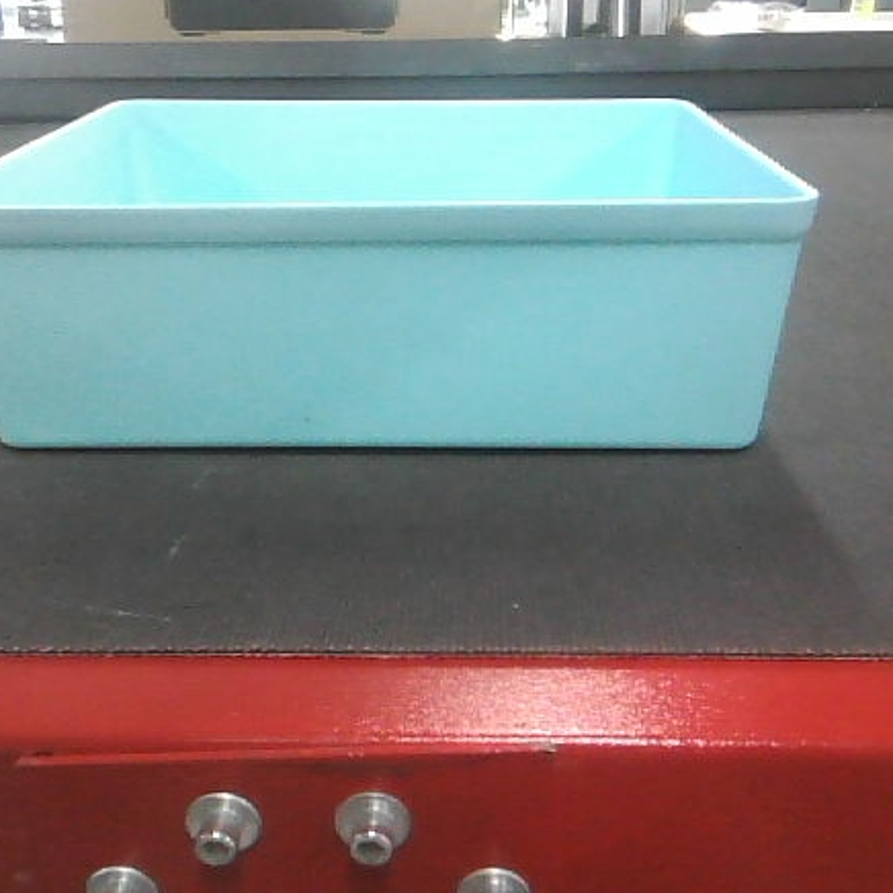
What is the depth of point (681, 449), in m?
0.388
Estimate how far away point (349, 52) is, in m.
1.089
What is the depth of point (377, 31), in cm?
109.5
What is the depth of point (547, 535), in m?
0.342
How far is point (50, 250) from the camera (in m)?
0.360
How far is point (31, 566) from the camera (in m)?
0.331
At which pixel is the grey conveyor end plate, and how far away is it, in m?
(752, 74), 1.072 m
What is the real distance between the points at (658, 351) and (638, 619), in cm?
11.3
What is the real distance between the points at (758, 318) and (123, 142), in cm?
37.5
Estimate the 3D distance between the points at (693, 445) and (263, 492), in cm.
16.4
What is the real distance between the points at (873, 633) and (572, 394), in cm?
13.7
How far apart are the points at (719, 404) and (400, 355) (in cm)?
12.2
